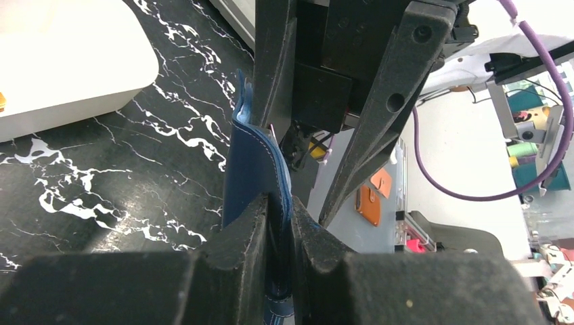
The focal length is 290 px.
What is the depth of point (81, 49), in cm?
32.7
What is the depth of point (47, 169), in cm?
28.6
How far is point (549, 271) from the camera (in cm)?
78.6
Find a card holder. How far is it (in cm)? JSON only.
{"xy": [367, 200], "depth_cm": 73.3}
